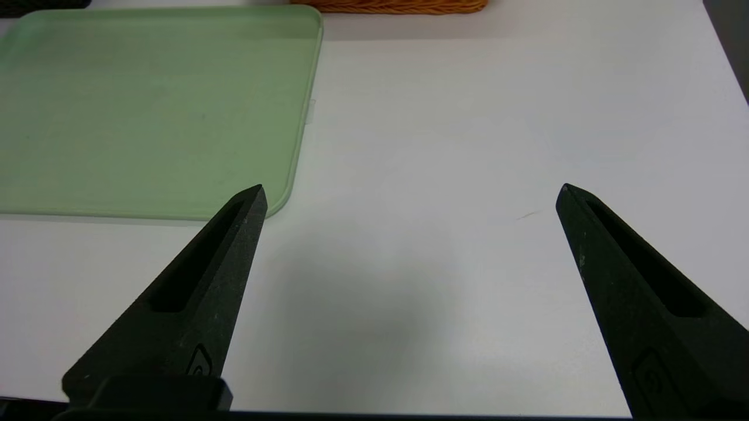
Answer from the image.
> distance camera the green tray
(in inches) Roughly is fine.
15 inches
